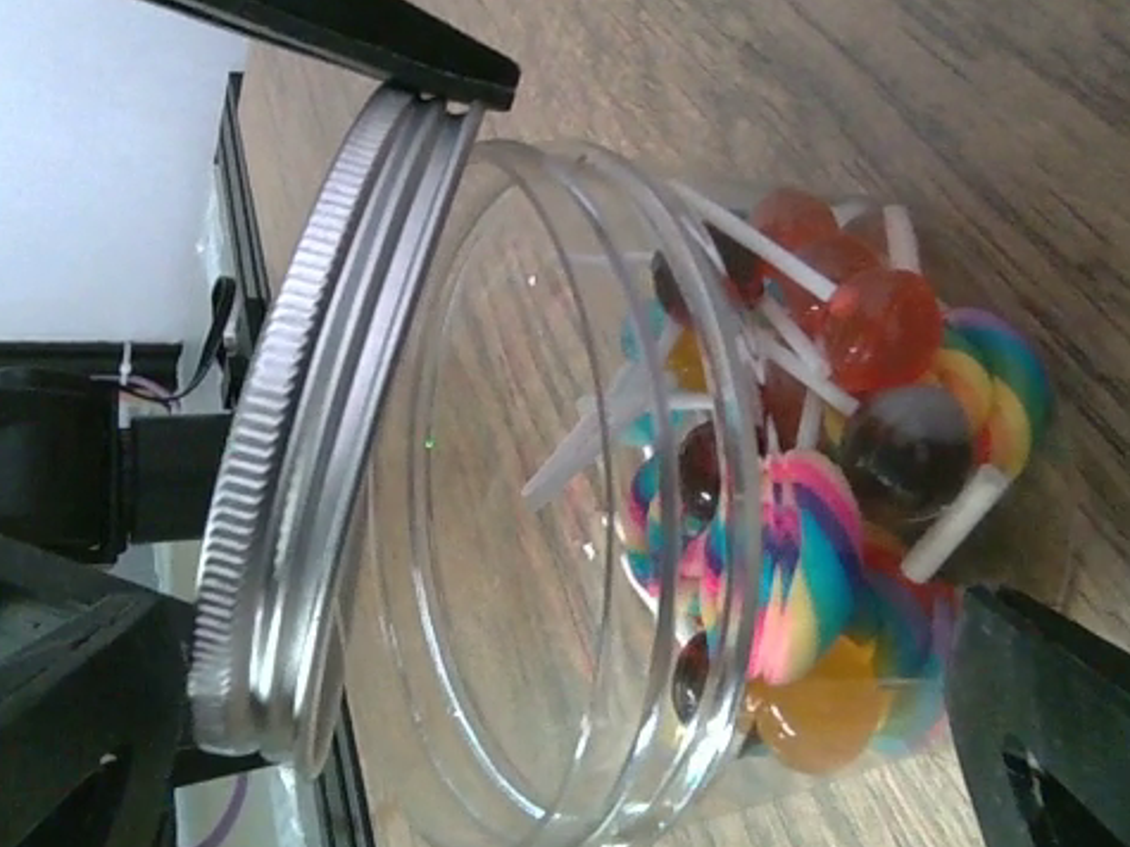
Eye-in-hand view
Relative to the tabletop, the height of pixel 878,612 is 0.03m.
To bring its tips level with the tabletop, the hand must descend 0.06m.
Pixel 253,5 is 0.09m above the tabletop.
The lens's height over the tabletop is 0.10m.
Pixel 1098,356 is 0.00m above the tabletop.
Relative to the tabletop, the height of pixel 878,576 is 0.03m.
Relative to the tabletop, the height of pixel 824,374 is 0.03m.
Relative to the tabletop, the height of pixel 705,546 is 0.05m.
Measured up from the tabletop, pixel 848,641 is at 0.03m.
